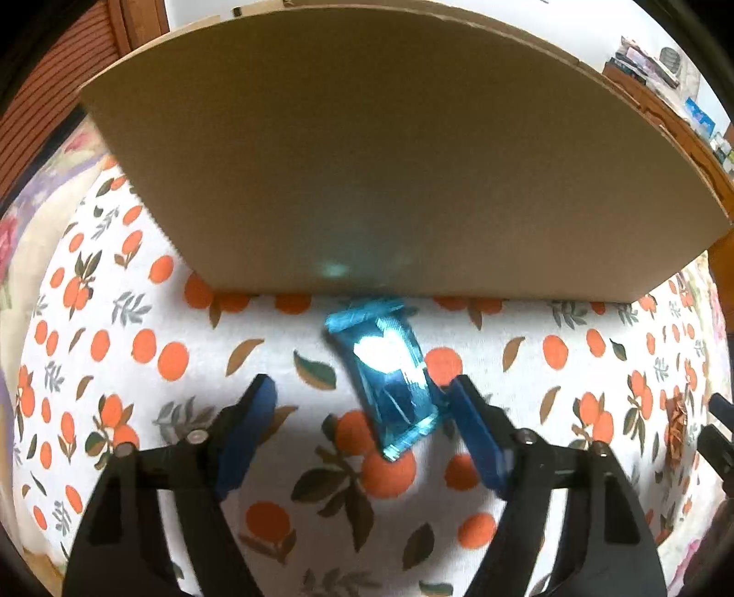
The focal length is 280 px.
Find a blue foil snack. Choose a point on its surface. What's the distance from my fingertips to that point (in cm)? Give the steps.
Where the fingertips would meet: at (364, 378), depth ≈ 13.1 cm
Blue foil snack: at (375, 339), depth ≈ 12.5 cm
Forward = object depth - fingertip depth = 12.5 - 13.1 = -0.6 cm
Right of the fingertips ≈ 0.5 cm
Down from the fingertips ≈ -2.0 cm
Straight-line distance = √(forward² + right² + down²) = √((-0.6)² + 0.5² + (-2.0)²) = 2.1 cm
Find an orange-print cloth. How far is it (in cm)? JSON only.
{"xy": [136, 353], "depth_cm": 11.9}
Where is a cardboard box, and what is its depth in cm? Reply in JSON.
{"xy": [414, 148], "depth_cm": 5.8}
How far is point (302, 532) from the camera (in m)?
0.093
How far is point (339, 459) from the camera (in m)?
0.110
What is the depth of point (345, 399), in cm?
12.1
